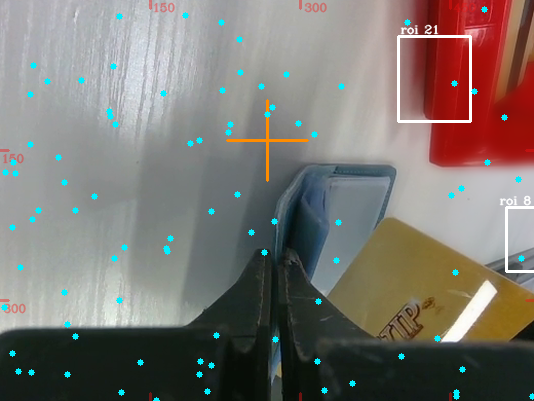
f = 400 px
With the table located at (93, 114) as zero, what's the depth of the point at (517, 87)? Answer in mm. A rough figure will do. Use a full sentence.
The point at (517, 87) is more remote from the camera than the table located at (93, 114) by 113 mm.

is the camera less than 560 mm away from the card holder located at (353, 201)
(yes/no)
Yes

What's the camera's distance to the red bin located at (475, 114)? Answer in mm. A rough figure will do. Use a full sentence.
The depth at the red bin located at (475, 114) is 202 mm.

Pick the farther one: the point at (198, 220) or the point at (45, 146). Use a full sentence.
Of the point at (198, 220) and the point at (45, 146), the camera is farther from the point at (198, 220).

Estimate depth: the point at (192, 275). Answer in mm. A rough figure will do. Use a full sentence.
From the viewpoint of this photo, the point at (192, 275) is 183 mm away.

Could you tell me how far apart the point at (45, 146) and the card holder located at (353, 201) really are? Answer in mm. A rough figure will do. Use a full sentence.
As the crow flies, the point at (45, 146) to the card holder located at (353, 201) is 157 mm.

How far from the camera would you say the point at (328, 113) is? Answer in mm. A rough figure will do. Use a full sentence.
The z-distance from the camera to the point at (328, 113) is 193 mm.

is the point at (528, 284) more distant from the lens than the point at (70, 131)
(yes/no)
Yes

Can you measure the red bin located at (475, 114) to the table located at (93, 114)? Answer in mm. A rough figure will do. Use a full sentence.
Between the red bin located at (475, 114) and the table located at (93, 114), the distance is 178 mm.

